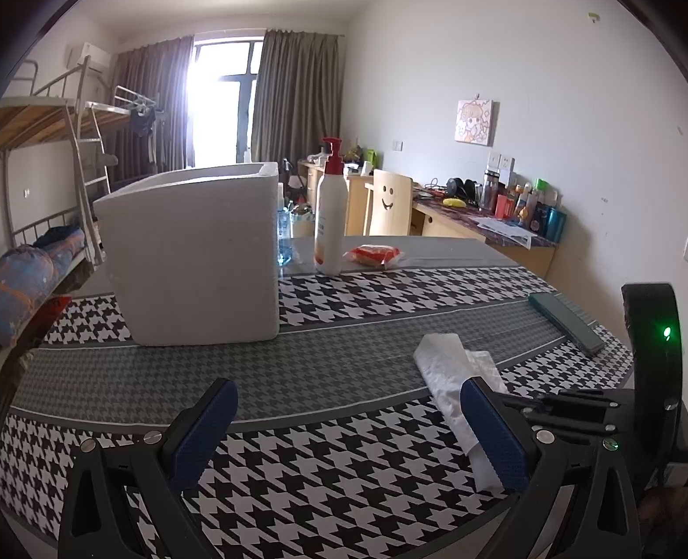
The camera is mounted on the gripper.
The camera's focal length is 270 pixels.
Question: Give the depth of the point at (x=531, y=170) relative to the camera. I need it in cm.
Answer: It's about 103.3 centimeters away.

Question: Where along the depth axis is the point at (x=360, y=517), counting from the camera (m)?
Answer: Approximately 0.119 meters.

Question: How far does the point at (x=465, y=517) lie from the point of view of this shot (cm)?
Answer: Depth: 11.3 centimeters.

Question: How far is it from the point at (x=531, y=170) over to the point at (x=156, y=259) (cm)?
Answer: roughly 148.0 centimeters

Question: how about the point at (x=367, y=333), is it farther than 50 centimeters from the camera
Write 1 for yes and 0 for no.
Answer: 0

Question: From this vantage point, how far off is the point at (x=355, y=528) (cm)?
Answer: Its depth is about 11.2 centimeters.

